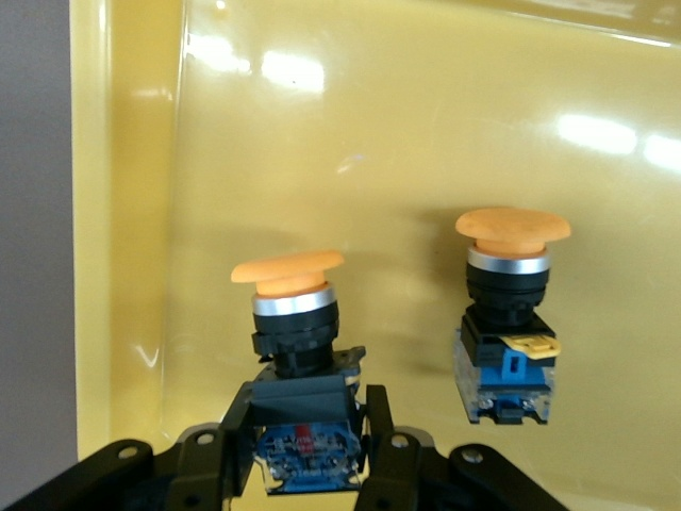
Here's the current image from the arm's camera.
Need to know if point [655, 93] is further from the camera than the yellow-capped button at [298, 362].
yes

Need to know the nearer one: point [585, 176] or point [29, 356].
point [585, 176]

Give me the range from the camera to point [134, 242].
approximately 16.6cm

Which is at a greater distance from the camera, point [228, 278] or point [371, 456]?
point [228, 278]

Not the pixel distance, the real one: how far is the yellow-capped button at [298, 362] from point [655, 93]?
approximately 16.3cm

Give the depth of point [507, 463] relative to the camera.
approximately 10.5cm

